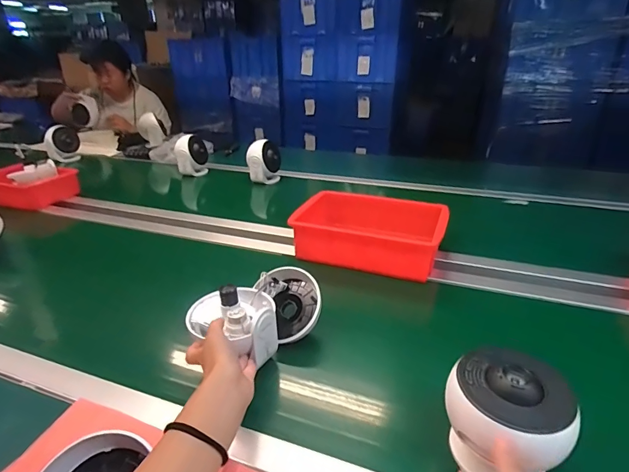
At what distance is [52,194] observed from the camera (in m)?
1.136

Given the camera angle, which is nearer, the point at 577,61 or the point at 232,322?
the point at 232,322

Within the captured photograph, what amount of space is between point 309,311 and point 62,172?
0.983 m

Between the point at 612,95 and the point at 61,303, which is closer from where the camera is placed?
the point at 61,303

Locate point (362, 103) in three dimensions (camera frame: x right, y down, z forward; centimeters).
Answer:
(30.9, -85.5, 251.0)

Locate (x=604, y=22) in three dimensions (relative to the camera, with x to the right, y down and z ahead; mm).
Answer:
(1504, -1108, 2018)

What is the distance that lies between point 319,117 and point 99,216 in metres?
1.932

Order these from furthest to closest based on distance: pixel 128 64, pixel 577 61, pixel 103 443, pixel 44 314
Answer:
pixel 577 61 > pixel 128 64 > pixel 44 314 > pixel 103 443

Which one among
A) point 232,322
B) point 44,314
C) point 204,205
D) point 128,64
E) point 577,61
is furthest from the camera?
point 577,61

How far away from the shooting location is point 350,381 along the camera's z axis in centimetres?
85.5

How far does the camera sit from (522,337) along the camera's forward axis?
31.47 inches

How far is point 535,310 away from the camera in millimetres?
793

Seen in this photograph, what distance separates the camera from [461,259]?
0.795m

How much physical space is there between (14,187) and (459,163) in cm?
225.8

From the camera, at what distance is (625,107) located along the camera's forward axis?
85.14 inches

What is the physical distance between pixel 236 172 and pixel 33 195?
2.141ft

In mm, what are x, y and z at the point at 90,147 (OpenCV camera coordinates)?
(-938, -372, 1628)

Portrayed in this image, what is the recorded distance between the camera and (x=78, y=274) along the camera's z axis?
1014 mm

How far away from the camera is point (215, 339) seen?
39.7cm

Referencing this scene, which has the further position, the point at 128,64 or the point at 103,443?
the point at 128,64

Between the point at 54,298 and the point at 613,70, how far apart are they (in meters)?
2.764

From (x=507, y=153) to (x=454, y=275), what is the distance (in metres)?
2.048

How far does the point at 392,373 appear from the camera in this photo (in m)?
0.841
